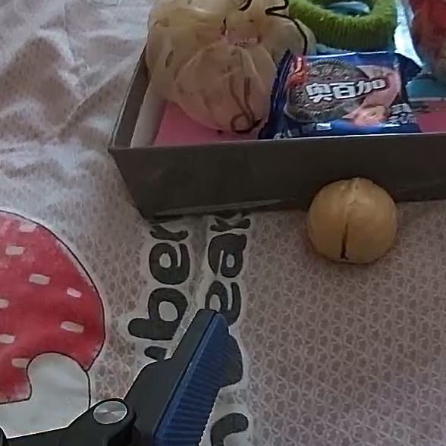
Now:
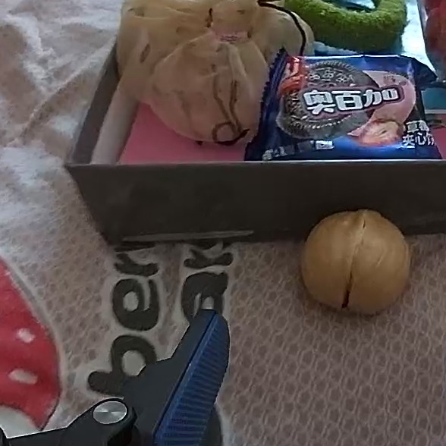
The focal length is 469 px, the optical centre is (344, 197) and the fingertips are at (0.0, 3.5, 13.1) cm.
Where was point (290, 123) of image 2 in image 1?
[295, 110]
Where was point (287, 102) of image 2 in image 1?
[292, 94]
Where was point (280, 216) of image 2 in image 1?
[288, 188]
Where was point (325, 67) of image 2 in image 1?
[323, 64]
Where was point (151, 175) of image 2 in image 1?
[180, 157]
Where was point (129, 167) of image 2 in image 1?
[162, 148]
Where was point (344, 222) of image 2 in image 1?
[340, 188]
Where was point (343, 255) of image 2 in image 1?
[340, 215]
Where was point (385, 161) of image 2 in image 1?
[373, 135]
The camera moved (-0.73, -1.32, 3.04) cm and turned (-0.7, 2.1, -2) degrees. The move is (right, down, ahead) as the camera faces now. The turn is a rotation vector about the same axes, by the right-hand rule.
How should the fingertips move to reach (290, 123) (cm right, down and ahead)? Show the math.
Match in image 1: (295, 110)
Lens distortion: small
Without the rotation = (295, 110) rotated by (0.7, -2.1, 2) degrees = (281, 102)
Shift in y = 102 - 123 = -21 px
Pixels from centre = 102 - 197 = -95 px
Depth = (focal length · move down - pixels from centre · move ahead) / shift = (469 · (-1.32) - (-95) · 3.04) / (-21) = (-619.08 - (-288.8)) / (-21) = -330.28 / (-21) = 15.7 cm
Right of the camera = (x - centre x) · depth / focal length = (290 - 344) · 15.7 / 469 = -1.8 cm
Down from the camera = (y - centre y) · depth / focal length = (123 - 197) · 15.7 / 469 = -2.5 cm
From the fingertips = (right, down, depth) - fingertips = (-1.8, -2.5, 15.7) - (0.0, 3.5, 13.1) = (-1.8, -6.0, 2.6) cm
Between the fingers? no
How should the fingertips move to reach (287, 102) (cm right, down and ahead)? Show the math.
Match in image 1: (292, 94)
Lens distortion: small
Without the rotation = (292, 94) rotated by (0.7, -2.1, 2) degrees = (278, 85)
Shift in y = 85 - 102 = -17 px
Pixels from centre = 85 - 197 = -112 px
Depth = (focal length · move down - pixels from centre · move ahead) / shift = (469 · (-1.32) - (-112) · 3.04) / (-17) = (-619.08 - (-340.48)) / (-17) = -278.6 / (-17) = 16.4 cm
Right of the camera = (x - centre x) · depth / focal length = (287 - 344) · 16.4 / 469 = -2.0 cm
Down from the camera = (y - centre y) · depth / focal length = (102 - 197) · 16.4 / 469 = -3.3 cm
From the fingertips = (right, down, depth) - fingertips = (-2.0, -3.3, 16.4) - (0.0, 3.5, 13.1) = (-2.0, -6.8, 3.3) cm
Between the fingers? no
